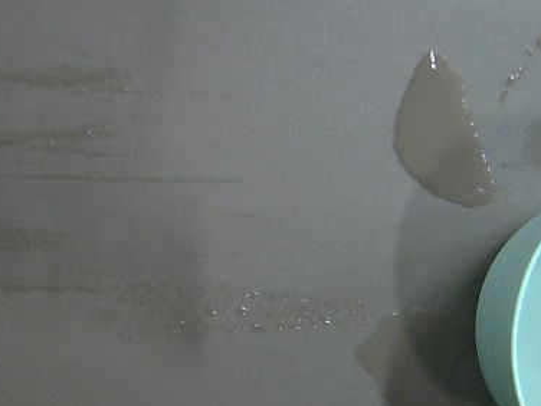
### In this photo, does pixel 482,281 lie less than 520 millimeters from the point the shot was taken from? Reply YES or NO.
YES

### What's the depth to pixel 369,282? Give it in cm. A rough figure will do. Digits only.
26

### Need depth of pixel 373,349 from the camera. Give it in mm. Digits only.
255

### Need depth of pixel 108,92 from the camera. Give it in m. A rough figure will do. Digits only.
0.24

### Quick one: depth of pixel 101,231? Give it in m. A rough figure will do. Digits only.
0.24

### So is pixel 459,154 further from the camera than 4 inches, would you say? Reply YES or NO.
YES

